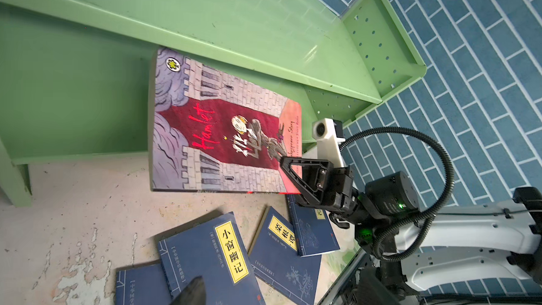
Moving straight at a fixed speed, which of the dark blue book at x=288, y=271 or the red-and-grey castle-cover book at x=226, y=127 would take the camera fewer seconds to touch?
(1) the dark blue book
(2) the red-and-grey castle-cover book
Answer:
2
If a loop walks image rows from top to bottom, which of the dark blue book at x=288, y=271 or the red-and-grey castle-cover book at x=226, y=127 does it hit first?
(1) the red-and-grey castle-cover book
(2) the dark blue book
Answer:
1
